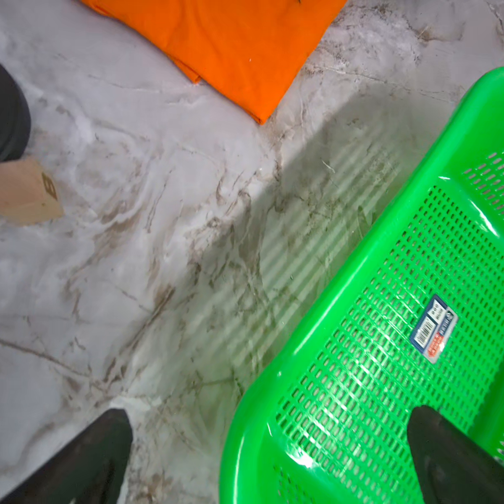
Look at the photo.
How much left-right adjustment before the fingers are lined up with the bright orange cloth t-shirt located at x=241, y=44?
Answer:
Probably 2.8 cm left.
How much left-right adjustment before the fingers are lined up with the wooden block?
Answer:
Probably 16.2 cm left.
In this picture, how far from the camera is the wooden block?
Answer:
18.1 cm, roughly.
How far does the arm still need to advance before the fingertips are even with the bright orange cloth t-shirt?
Answer:
About 25.3 cm, forward only.
